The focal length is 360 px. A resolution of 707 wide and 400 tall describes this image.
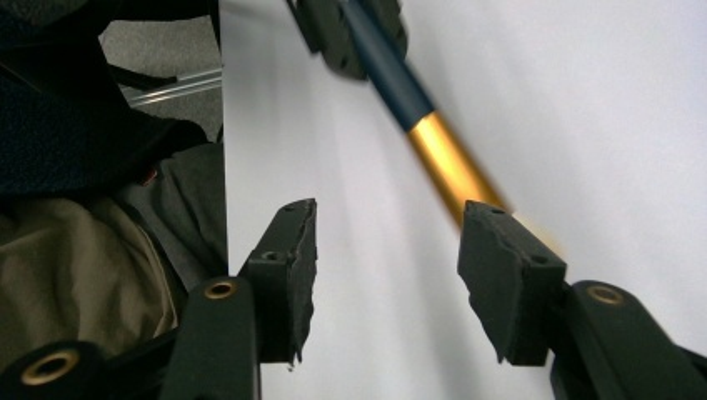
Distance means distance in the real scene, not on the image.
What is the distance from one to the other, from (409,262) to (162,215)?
21.4cm

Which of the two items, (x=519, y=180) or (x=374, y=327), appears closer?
(x=374, y=327)

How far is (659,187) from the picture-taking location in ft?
0.680

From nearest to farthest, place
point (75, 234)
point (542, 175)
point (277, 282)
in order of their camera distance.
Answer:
point (277, 282) → point (542, 175) → point (75, 234)

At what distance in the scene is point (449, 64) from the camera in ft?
0.877

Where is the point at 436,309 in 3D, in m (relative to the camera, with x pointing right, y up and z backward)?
(0.046, -0.060, -0.198)

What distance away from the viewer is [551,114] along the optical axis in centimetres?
23.7

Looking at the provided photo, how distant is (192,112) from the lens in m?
1.081

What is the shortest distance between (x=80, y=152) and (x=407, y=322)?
0.296 m

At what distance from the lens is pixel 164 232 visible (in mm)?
291

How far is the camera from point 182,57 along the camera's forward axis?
1168mm

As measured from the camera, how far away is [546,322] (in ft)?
0.234

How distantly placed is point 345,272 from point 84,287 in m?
0.186

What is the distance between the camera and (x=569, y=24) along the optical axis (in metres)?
0.266

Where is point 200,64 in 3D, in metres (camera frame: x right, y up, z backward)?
(-0.482, 0.431, -1.146)

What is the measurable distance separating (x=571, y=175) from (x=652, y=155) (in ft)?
0.162

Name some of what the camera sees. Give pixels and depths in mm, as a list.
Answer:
- gold ferrule [447,167]: 128 mm

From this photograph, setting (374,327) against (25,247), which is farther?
(25,247)
